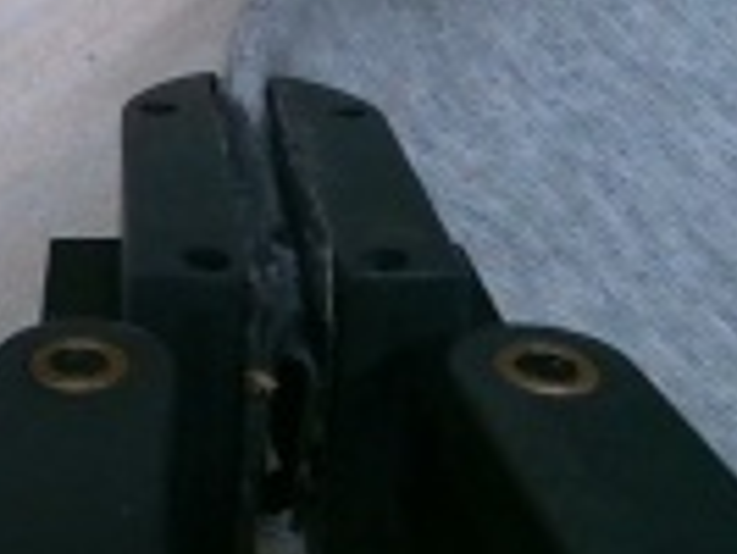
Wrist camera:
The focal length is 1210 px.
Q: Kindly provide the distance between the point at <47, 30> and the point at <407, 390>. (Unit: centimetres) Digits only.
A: 6.7
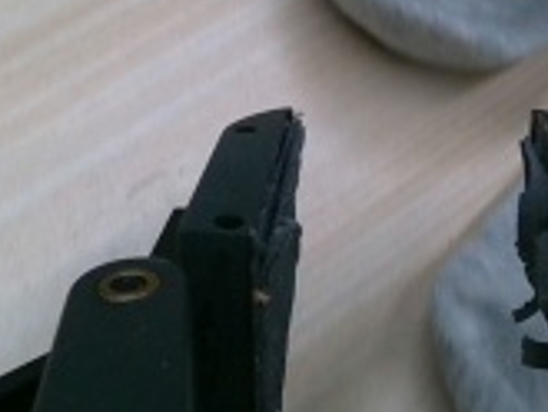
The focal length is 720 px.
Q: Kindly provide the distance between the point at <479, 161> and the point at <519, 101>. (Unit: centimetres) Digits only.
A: 2.1
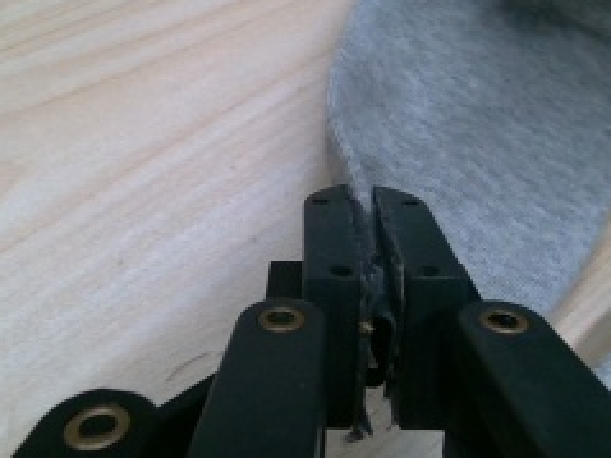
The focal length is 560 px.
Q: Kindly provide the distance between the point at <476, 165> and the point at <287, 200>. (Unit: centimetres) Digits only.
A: 4.2
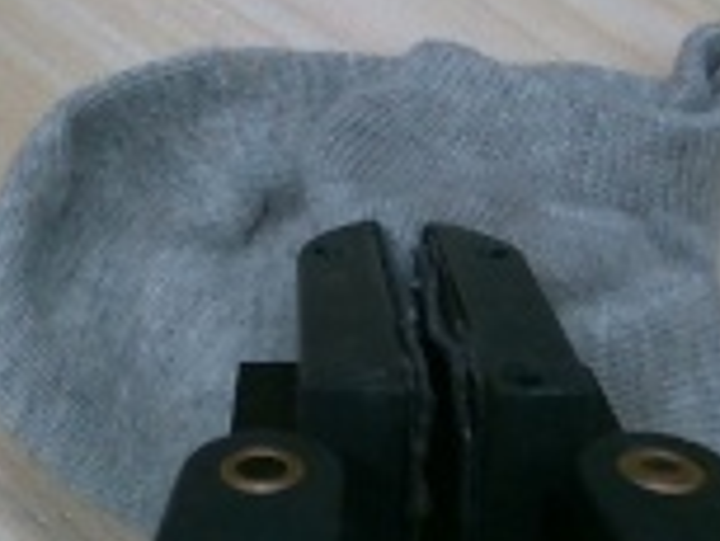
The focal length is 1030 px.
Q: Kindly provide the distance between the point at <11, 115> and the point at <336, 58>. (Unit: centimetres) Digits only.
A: 5.7
